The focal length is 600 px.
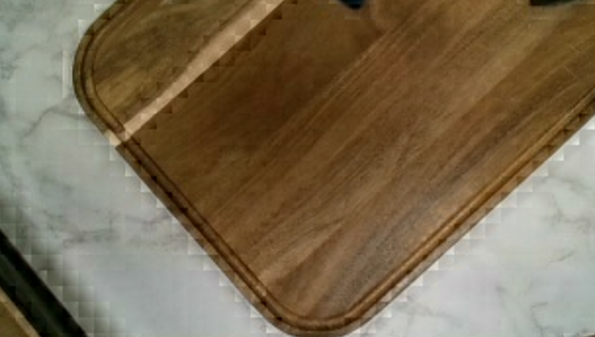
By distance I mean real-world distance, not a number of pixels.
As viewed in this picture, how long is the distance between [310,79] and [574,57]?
201 millimetres

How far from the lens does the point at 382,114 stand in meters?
0.452

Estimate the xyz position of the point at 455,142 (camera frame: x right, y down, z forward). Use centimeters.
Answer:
(11.7, -2.0, 44.4)

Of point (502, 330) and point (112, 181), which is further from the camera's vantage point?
point (112, 181)

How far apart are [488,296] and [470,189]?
8.2 cm

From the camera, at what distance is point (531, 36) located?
44.9 centimetres

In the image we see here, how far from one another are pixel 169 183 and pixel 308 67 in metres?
0.138

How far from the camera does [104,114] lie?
18.93 inches

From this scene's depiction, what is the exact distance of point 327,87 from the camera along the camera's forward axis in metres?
0.459

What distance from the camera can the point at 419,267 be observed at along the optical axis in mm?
437

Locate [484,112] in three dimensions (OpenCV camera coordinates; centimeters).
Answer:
(14.0, -4.2, 44.5)

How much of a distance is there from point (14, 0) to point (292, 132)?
0.259 metres

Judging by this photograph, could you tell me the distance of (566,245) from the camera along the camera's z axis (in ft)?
1.458

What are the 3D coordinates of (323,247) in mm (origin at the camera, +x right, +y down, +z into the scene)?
(20, 59, 447)

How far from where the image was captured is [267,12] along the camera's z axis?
47.1cm

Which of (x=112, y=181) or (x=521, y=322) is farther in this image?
(x=112, y=181)

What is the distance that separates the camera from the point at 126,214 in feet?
1.573

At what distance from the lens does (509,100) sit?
0.444m

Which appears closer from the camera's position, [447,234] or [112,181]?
[447,234]

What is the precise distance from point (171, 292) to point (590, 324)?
314 millimetres
